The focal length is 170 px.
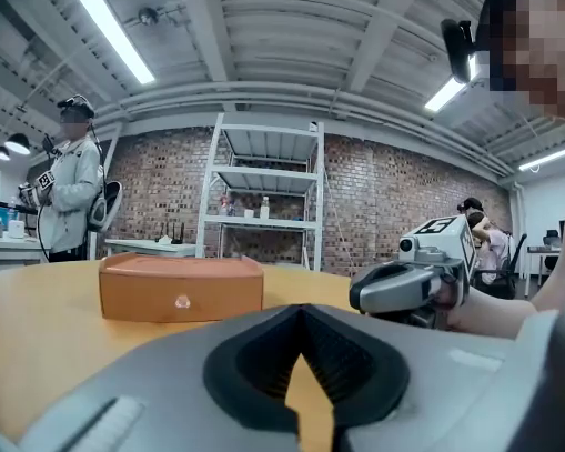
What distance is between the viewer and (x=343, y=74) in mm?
1512

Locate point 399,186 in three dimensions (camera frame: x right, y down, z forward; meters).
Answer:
(1.767, -0.611, 2.157)

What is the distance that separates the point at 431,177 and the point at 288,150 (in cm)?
252.5

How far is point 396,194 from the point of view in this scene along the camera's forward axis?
214.2cm

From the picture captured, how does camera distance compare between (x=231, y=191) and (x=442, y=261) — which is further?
(x=231, y=191)

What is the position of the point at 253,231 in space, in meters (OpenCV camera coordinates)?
(-0.357, 0.069, 2.047)

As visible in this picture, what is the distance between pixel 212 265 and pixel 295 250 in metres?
1.79

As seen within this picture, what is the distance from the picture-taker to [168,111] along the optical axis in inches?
83.99

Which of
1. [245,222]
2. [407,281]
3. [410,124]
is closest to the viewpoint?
[407,281]

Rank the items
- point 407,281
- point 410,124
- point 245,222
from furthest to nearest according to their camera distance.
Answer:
point 410,124 > point 245,222 > point 407,281

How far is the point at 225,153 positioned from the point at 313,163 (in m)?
1.22

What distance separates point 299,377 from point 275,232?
6.337 feet

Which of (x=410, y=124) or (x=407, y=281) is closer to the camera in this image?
(x=407, y=281)

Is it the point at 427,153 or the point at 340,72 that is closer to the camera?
the point at 340,72

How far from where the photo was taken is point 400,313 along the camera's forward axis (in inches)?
4.60

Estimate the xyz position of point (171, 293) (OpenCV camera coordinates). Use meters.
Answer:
(-0.149, 0.090, 0.195)

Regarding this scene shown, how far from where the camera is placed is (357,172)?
2161 millimetres

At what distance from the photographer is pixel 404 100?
161.4cm

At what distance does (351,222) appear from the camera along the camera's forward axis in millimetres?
2084

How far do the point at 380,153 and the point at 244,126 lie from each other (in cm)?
202.8

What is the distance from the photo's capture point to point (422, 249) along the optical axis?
0.526ft

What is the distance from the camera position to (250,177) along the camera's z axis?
1.58 meters

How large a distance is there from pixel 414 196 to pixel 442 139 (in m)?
1.13
